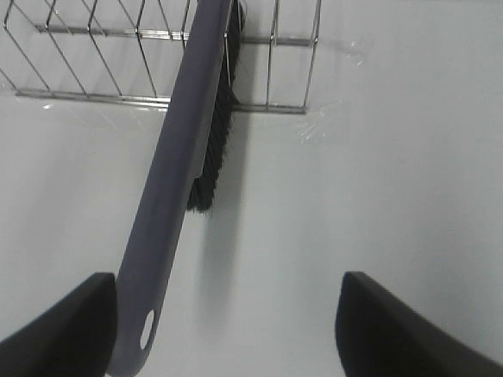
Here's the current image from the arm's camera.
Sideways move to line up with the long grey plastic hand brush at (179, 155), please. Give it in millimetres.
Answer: left 28
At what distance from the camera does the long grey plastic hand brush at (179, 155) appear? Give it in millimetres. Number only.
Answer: 289
